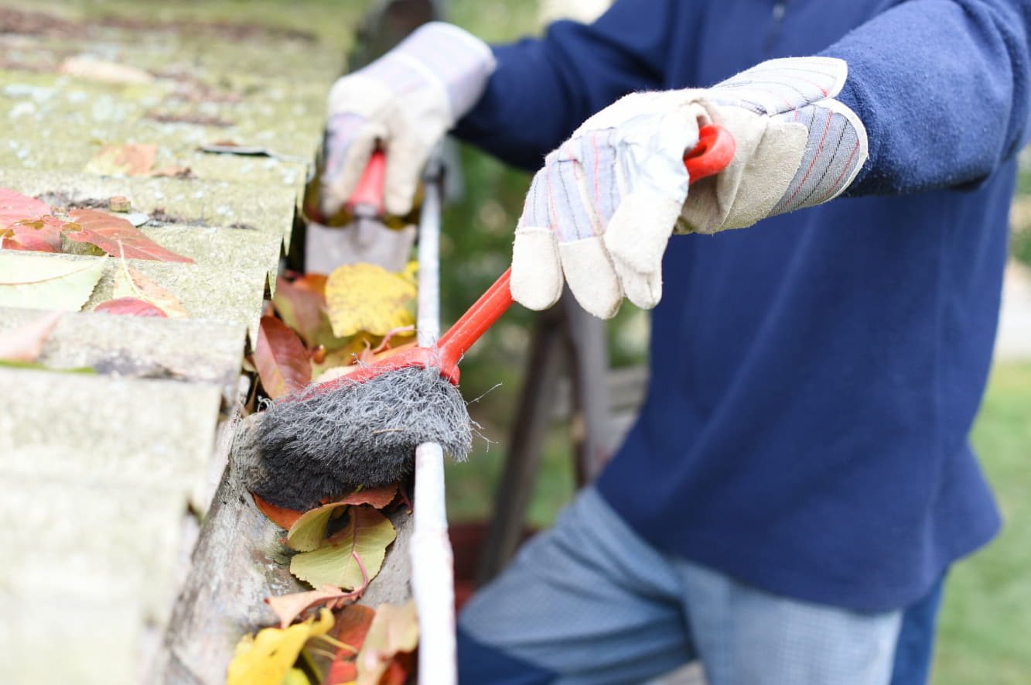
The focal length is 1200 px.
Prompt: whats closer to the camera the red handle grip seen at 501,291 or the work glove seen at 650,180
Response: work glove

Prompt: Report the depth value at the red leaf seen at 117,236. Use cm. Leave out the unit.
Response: 72.5

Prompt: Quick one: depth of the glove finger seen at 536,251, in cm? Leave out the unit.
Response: 67.2

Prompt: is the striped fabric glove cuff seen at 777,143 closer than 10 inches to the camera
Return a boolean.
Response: False

